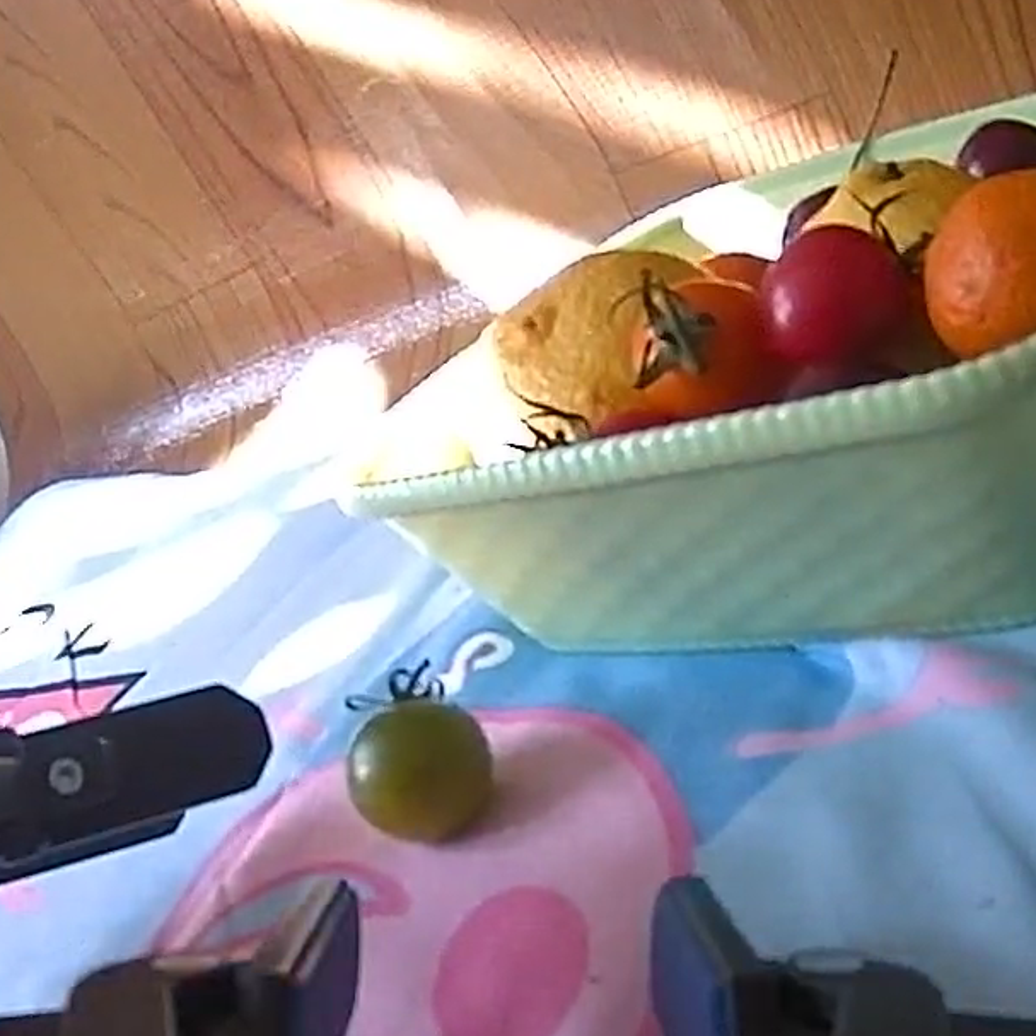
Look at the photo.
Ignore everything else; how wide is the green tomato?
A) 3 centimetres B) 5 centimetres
A
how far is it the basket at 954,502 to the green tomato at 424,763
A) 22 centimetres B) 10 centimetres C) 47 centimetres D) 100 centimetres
B
